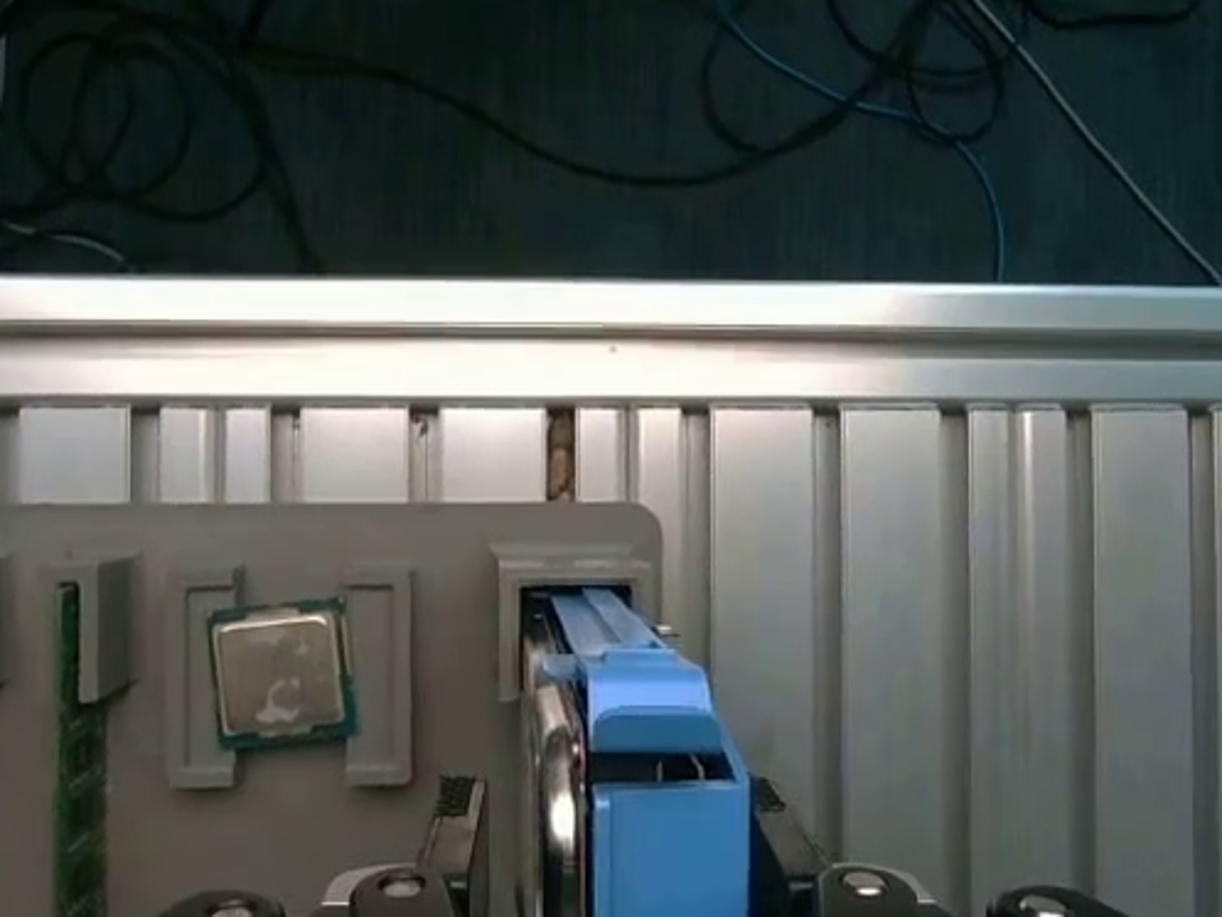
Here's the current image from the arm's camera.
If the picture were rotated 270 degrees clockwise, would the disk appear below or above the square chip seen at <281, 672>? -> above
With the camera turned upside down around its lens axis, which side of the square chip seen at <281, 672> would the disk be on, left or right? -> left
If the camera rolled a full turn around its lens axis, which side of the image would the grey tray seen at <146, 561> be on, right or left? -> left
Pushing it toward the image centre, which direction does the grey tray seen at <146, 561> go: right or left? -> right
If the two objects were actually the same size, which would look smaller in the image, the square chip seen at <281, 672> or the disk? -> the square chip
